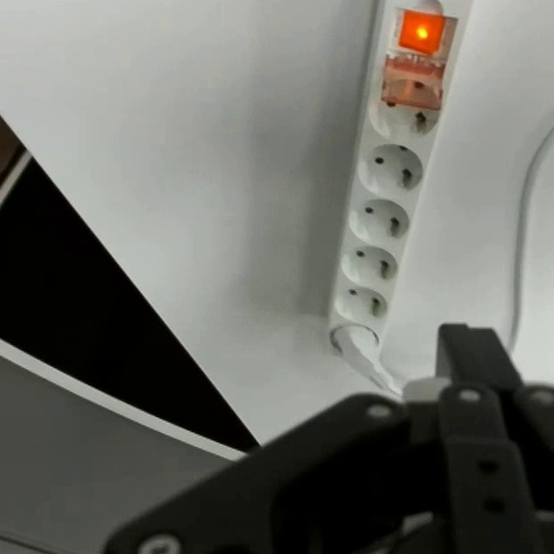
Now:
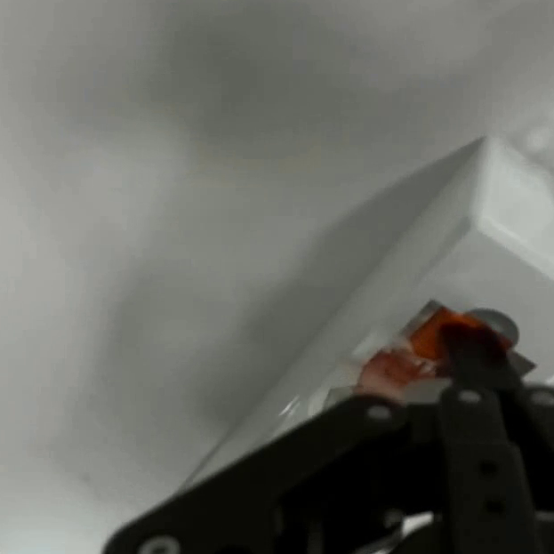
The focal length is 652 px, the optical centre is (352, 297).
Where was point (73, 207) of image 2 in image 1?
[252, 54]
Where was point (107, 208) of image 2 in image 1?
[272, 45]
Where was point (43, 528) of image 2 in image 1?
[262, 359]
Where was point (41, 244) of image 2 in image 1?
[235, 93]
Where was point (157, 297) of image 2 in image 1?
[311, 97]
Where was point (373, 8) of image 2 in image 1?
out of view
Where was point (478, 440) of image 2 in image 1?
on the gripper
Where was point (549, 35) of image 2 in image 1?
out of view
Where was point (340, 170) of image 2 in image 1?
out of view
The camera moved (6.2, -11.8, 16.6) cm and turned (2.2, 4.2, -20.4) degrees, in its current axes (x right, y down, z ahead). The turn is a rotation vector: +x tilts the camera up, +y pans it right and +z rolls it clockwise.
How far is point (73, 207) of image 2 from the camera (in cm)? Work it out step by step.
In image 1: (252, 54)
Lens distortion: small
Corrected for the turn = (252, 54) rotated by (-2.2, -4.2, 20.4) degrees = (292, 52)
Shift in x = 292 − 73 = 219 px
Pixels from centre = 292 − 352 = -60 px
Depth = (focal length × move right − pixels from centre × move ahead) ÷ shift = (652 × 6.2 − (-60) × 16.6) ÷ 219 = (4042.4 − (-996)) ÷ 219 = 5038.4 ÷ 219 = 23.0 cm
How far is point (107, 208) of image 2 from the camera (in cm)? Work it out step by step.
In image 1: (272, 45)
Lens distortion: small
Corrected for the turn = (272, 45) rotated by (-2.2, -4.2, 20.4) degrees = (314, 51)
Shift in x = 314 − 107 = 207 px
Pixels from centre = 314 − 352 = -38 px
Depth = (focal length × move right − pixels from centre × move ahead) ÷ shift = (652 × 6.2 − (-38) × 16.6) ÷ 207 = (4042.4 − (-630.8)) ÷ 207 = 4673.2 ÷ 207 = 22.6 cm
